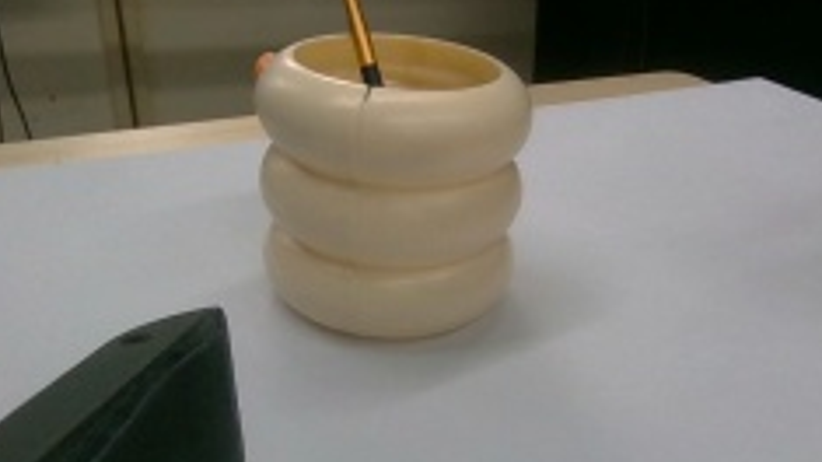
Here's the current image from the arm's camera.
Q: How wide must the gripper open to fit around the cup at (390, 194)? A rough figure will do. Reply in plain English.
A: Something like 10 centimeters.
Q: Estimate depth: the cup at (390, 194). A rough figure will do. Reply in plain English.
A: 26 centimeters.
